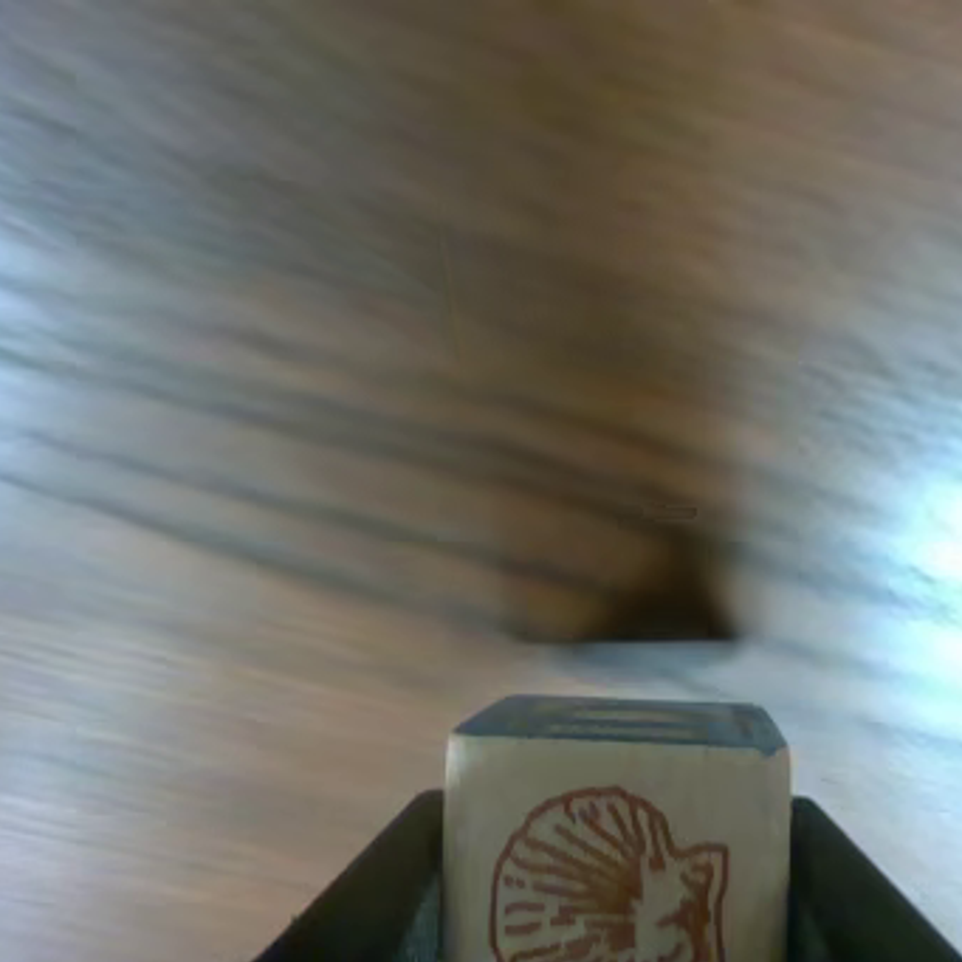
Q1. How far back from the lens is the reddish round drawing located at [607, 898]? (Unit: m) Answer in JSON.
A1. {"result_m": 0.078}

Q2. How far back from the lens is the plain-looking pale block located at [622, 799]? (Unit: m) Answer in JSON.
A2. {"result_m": 0.078}

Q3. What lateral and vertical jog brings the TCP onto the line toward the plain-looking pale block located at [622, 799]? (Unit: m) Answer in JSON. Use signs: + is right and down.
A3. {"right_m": 0.001, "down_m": -0.016}

